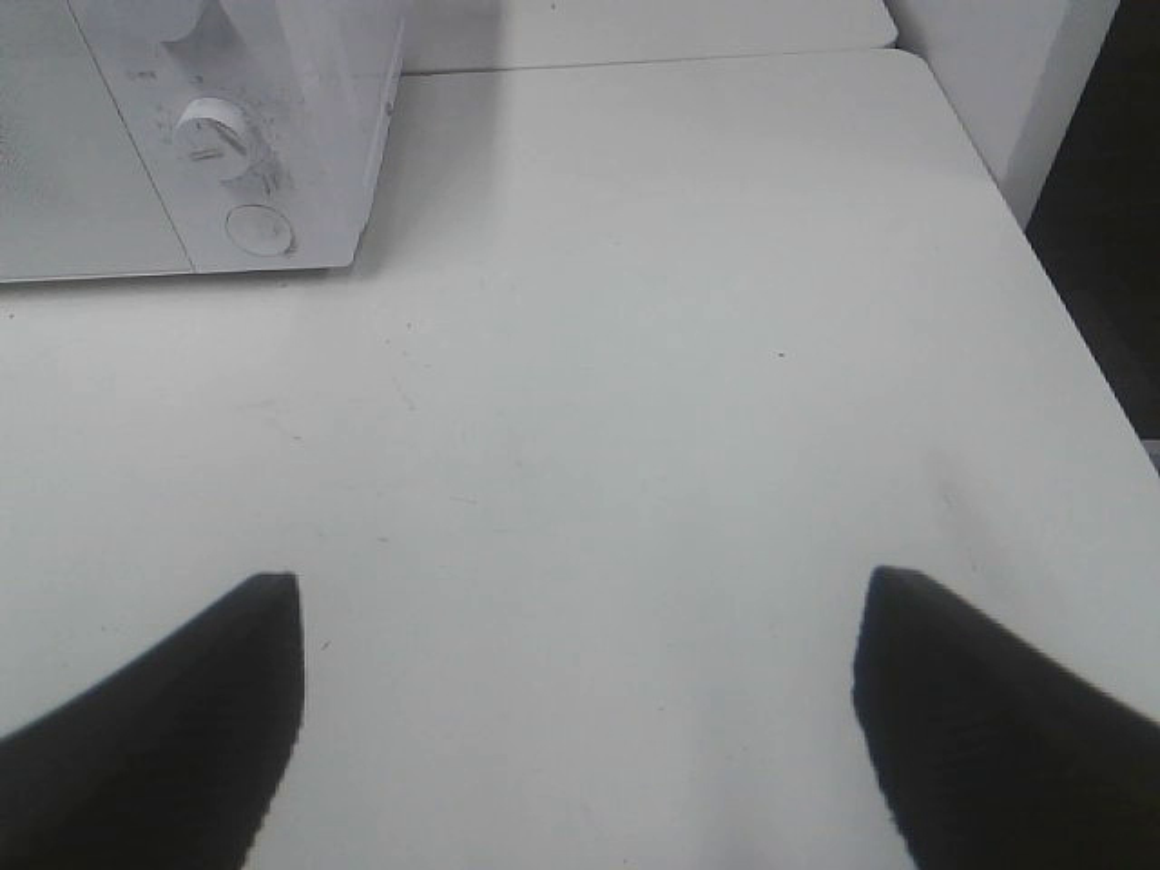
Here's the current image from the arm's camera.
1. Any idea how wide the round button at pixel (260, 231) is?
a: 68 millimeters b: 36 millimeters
b
